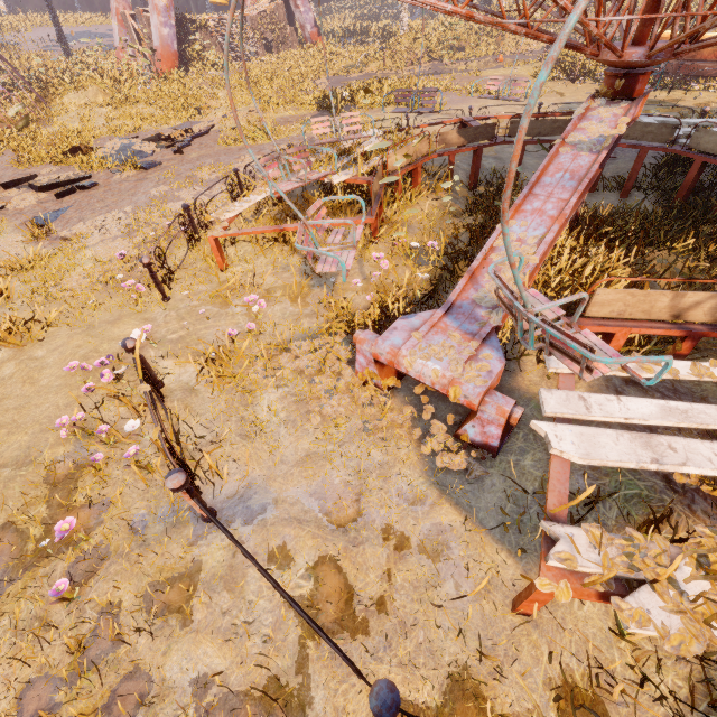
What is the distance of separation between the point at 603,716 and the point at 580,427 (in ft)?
5.91

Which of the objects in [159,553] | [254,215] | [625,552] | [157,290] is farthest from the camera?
[254,215]

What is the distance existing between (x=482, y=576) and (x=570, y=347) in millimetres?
1919

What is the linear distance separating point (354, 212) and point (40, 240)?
7608 mm

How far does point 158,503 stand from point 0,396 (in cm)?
309

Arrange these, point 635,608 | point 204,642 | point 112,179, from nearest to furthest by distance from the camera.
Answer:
point 635,608 → point 204,642 → point 112,179

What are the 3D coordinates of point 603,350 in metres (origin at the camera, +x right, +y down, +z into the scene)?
(1.78, -0.06, 2.61)

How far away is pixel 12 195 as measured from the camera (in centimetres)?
1106

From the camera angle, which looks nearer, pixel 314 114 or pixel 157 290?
pixel 157 290

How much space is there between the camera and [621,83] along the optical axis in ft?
15.7

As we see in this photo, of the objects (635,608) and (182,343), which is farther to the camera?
(182,343)

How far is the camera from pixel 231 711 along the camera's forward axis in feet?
7.74

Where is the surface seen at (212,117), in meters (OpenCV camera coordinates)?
(-7.06, -11.66, 17.31)

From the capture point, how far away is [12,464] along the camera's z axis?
3.82m

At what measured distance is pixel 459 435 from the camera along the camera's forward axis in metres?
3.65

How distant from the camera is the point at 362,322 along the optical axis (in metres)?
4.88

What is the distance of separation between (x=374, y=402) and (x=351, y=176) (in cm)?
544

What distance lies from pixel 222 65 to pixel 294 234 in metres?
30.3

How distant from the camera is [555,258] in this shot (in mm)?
5375

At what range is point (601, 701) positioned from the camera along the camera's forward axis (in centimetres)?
228

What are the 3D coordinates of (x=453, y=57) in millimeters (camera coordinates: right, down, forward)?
(7522, -23900, 28484)

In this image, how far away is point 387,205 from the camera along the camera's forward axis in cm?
775

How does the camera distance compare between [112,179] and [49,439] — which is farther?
[112,179]
